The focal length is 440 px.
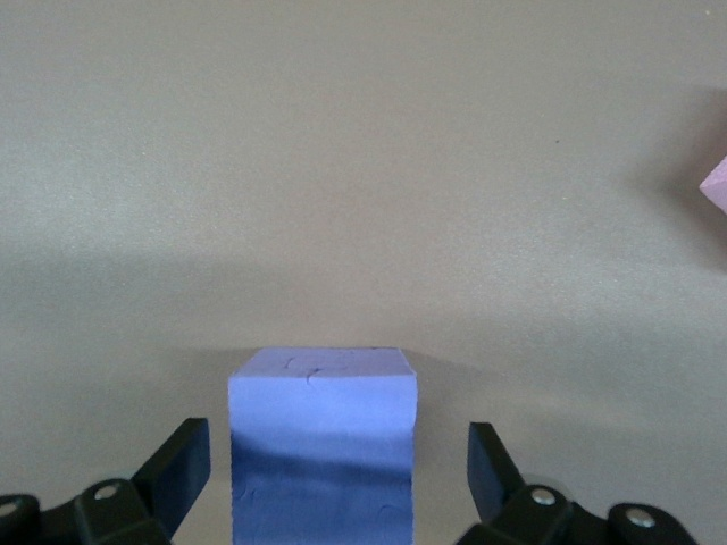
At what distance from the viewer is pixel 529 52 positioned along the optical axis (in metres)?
0.202

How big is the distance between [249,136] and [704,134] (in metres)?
0.211

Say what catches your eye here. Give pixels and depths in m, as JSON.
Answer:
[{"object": "purple cube", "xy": [323, 444], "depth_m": 0.142}]

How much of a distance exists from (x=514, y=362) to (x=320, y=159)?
129 mm

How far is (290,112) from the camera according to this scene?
0.200m

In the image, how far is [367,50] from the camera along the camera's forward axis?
20.1 cm

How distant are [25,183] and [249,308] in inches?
4.58

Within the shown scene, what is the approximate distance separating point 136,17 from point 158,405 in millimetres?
177

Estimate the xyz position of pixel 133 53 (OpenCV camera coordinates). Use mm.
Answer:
(-106, -102, 199)

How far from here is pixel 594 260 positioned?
0.203 metres

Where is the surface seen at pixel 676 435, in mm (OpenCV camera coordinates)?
(145, 74, 204)

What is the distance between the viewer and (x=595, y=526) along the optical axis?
3.98 inches

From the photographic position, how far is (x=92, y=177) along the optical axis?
19.8cm

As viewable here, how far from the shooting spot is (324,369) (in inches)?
6.14

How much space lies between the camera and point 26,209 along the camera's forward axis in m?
0.198
